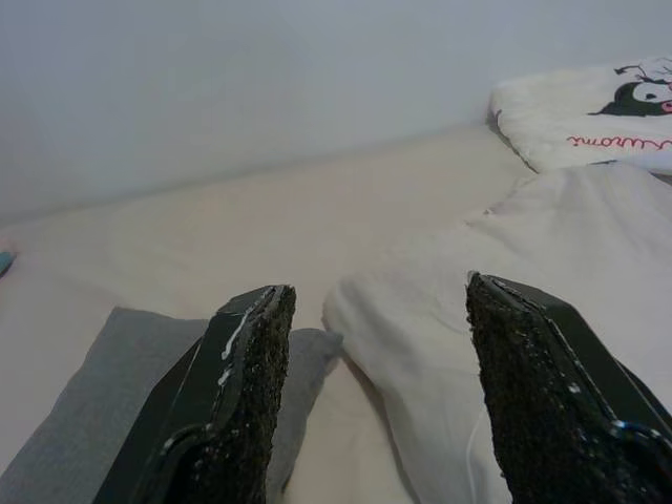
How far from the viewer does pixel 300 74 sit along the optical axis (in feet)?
2.629

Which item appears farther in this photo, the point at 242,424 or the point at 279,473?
the point at 279,473

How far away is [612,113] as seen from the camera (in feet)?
2.538

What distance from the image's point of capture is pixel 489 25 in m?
0.804

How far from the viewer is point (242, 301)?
3.57 inches

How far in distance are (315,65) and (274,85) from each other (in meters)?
0.085

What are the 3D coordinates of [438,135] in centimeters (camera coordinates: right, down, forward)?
(20.6, -24.4, 89.3)

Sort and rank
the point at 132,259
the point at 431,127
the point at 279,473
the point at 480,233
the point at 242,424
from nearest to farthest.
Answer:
the point at 242,424 → the point at 279,473 → the point at 480,233 → the point at 132,259 → the point at 431,127

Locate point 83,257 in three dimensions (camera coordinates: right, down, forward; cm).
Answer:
(-46.0, 0.9, 76.2)

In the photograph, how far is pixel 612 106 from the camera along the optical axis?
79.0cm

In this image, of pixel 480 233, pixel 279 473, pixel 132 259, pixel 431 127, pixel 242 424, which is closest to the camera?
pixel 242 424

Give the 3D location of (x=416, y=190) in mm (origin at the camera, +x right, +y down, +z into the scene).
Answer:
(134, -108, 749)

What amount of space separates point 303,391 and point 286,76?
2.030 ft

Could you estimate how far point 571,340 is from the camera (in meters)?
0.069

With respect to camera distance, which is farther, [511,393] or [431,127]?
[431,127]

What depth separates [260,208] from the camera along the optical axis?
782 mm

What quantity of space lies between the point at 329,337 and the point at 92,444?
8.69 inches

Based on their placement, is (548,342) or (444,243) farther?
(444,243)

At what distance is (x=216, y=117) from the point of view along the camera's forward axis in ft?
2.706

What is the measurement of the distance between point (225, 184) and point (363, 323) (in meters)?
0.562

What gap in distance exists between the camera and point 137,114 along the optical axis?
806 mm

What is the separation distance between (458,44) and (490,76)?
9.8cm

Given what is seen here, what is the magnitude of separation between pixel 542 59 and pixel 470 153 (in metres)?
0.253
